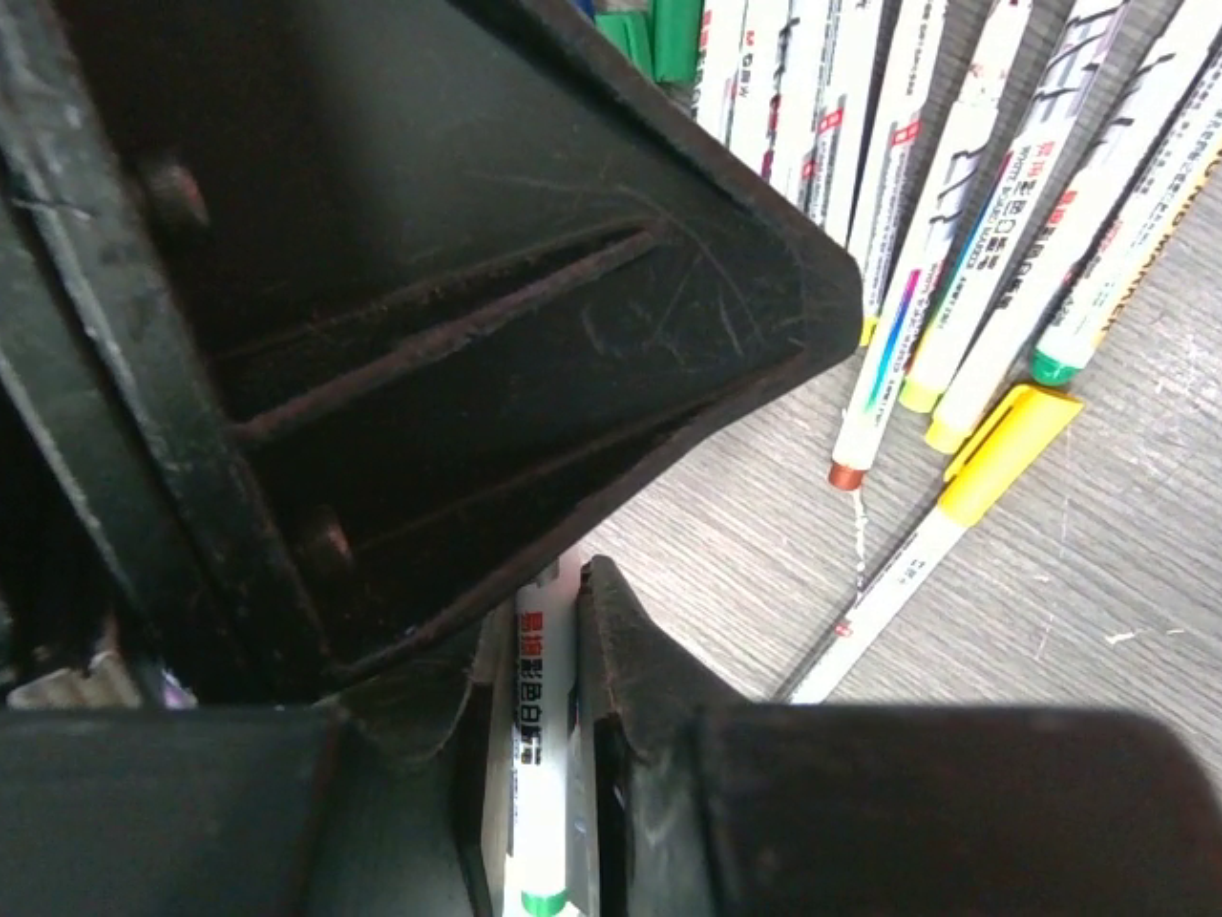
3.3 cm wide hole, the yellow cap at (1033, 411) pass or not Yes.
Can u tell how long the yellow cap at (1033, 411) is It measures roughly 4.0 cm.
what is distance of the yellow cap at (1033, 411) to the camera Roughly 20.2 cm from the viewpoint.
